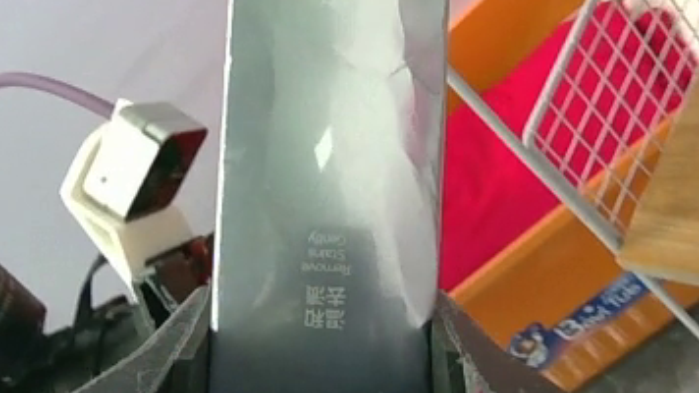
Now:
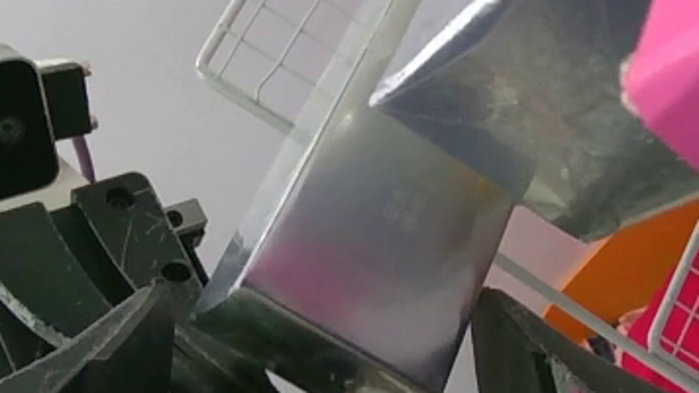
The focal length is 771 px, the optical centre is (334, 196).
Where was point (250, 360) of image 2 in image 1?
moved
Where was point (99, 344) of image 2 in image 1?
on the gripper
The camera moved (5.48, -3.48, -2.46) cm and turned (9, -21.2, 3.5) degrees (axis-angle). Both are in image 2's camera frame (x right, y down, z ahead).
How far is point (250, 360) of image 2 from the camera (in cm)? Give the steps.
Match in image 1: it moved, so can't triangulate
Depth ≈ 14.7 cm
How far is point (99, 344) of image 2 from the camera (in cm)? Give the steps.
Match in image 1: it moves with the camera, so can't triangulate
Depth ≈ 11.0 cm
